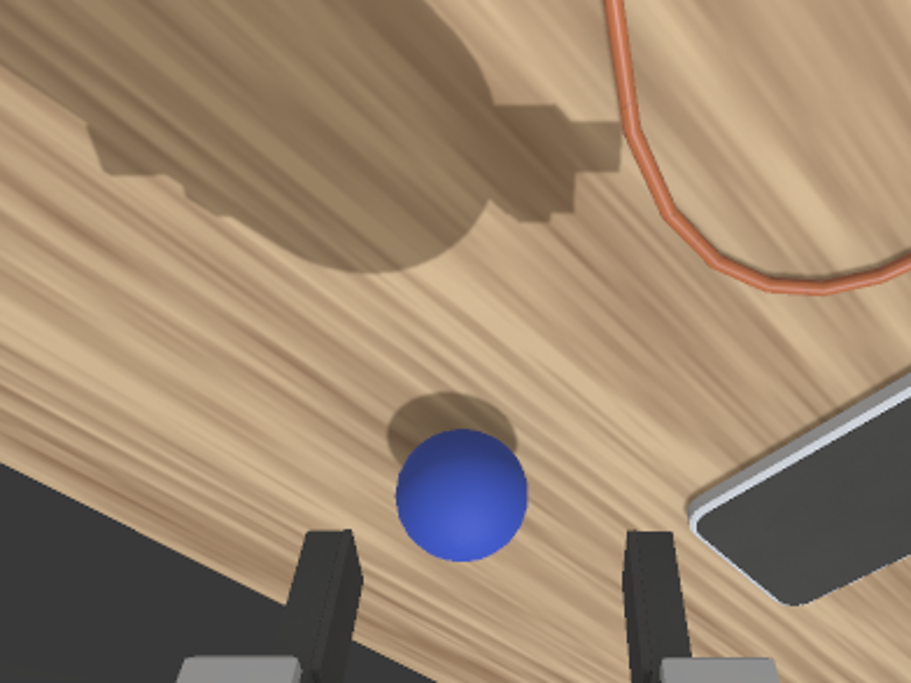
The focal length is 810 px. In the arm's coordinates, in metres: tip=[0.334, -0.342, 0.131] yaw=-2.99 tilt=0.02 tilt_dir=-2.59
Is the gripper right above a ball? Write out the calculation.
Ball: at (462, 495)
Going straight down, the gripper lands at: (501, 269)
Error right in the picture ~ -0.012 m
Error up in the picture ~ -0.051 m
Picture right, in the arm's axes = (cos(yaw), sin(yaw)) = (cos(-2.99), sin(-2.99)) = (-0.989, -0.151)
Picture up, in the arm's axes = (-sin(yaw), cos(yaw)) = (0.151, -0.989)
Move = error right * picture right + error up * picture up = -0.012 * (-0.989, -0.151) + (-0.051) * (0.151, -0.989) = (0.004, 0.052) m
Target = tip + move = (0.334, -0.342) + (0.004, 0.052) = (0.338, -0.290) m
Length of the move = sqrt(0.004**2 + 0.052**2) = 0.052 m
Lined up (within 0.02 m)? 0.052 >= 0.02, so no
